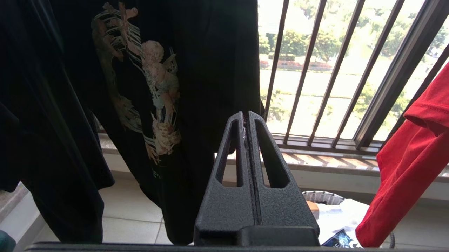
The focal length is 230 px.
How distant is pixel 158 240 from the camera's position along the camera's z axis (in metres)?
1.153

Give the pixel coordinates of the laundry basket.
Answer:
(321,197)

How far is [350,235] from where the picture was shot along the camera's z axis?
0.820 metres
